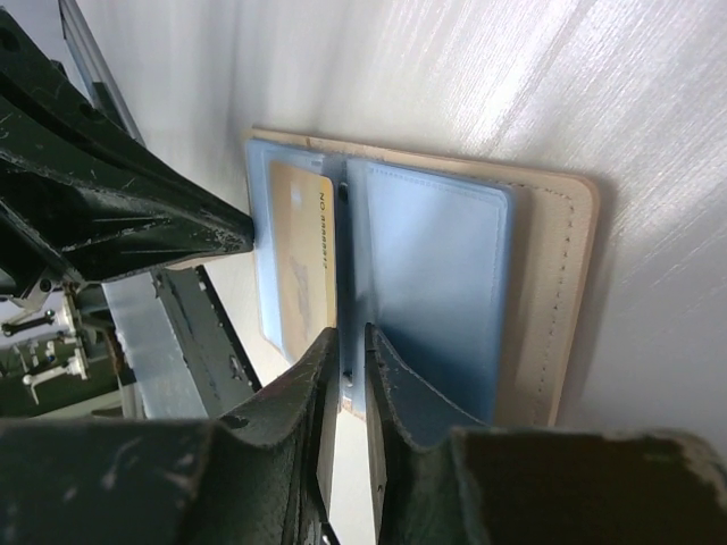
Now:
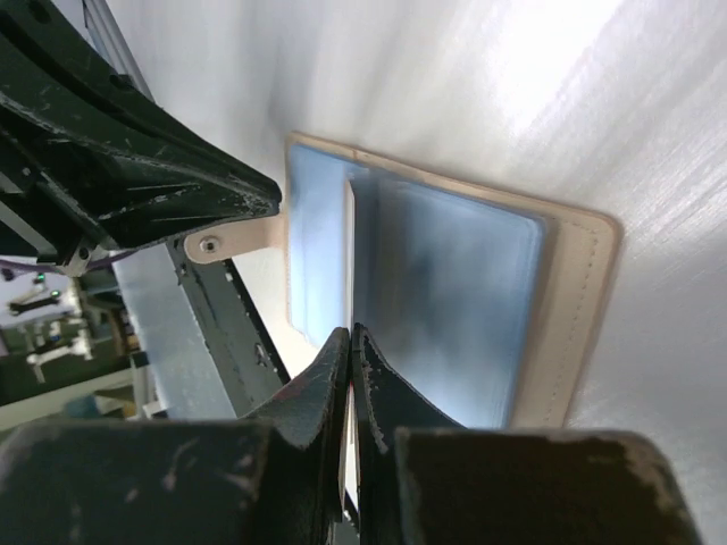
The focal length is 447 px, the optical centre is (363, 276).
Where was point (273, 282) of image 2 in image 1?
[244, 288]
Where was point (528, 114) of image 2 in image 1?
[493, 70]
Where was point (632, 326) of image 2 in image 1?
[622, 311]
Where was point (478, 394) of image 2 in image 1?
hidden
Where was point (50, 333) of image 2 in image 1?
[46, 353]
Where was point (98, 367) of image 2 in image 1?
[94, 387]
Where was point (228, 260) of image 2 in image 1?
[201, 267]
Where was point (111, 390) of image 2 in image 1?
[108, 409]
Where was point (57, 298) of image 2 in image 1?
[51, 317]
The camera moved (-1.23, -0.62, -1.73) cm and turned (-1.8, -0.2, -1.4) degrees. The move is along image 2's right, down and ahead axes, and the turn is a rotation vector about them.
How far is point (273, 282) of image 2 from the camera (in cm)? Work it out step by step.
In image 1: (244, 288)
Lens distortion: small
Corrected for the turn = (244, 288) rotated by (1.8, 0.2, 1.4) degrees = (246, 271)
Disparity in x = 246 - 273 = -27 px
Pixels from centre = 246 - 363 = -117 px
Depth = (focal length × move right - pixels from centre × move ahead) / disparity = (447 × (-1.23) - (-117) × (-1.73)) / (-27) = (-549.81 - 202.41) / (-27) = -752.22 / (-27) = 27.9 cm
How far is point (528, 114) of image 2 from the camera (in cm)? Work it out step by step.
In image 1: (493, 70)
Lens distortion: small
Corrected for the turn = (493, 70) rotated by (1.8, 0.2, 1.4) degrees = (502, 56)
Disparity in y = 56 - 114 = -58 px
Pixels from centre = 56 - 276 = -220 px
Depth = (focal length × move down - pixels from centre × move ahead) / disparity = (447 × (-0.62) - (-220) × (-1.73)) / (-58) = (-277.14 - 380.6) / (-58) = -657.74 / (-58) = 11.3 cm
